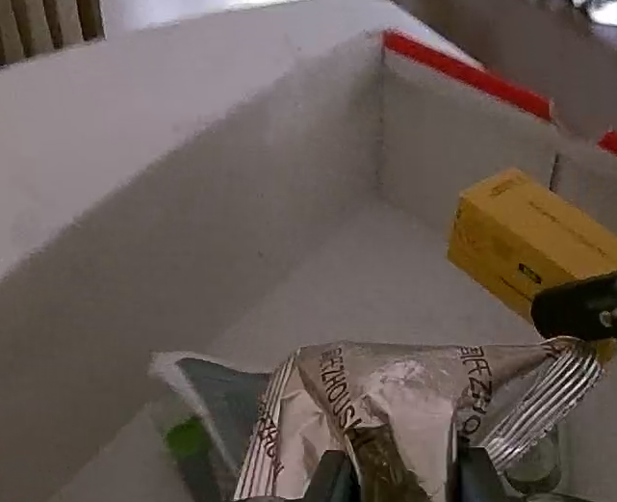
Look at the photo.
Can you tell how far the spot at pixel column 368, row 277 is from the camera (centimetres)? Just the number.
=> 36.8
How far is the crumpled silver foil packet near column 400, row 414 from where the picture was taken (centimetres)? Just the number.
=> 14.7
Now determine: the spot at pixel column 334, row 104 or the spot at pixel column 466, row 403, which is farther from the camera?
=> spot at pixel column 334, row 104
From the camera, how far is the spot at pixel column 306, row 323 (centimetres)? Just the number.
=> 34.8
